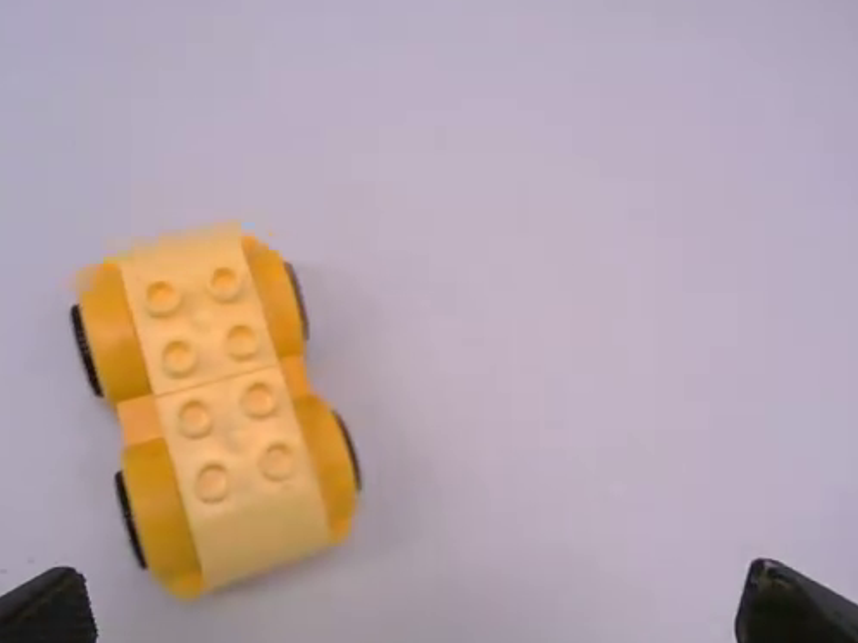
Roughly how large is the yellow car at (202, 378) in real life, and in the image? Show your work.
Physical size: about 9.0 cm
Opposite edges: (156, 240), (267, 570)
Apparent size = sqrt((267 - 156)^2 + (570 - 240)^2) = 348 px
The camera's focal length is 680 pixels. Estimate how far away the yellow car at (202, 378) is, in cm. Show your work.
Distance from the camera = focal length * physical size / apparent size = 680 * 9.0 / 348 = 17.6 cm
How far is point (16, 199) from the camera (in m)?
0.207
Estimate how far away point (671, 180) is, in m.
0.281
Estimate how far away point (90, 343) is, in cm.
17.2
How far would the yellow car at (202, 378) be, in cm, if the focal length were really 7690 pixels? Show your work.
Distance from the camera = focal length * physical size / apparent size = 7690 * 9.0 / 348 = 198.9 cm
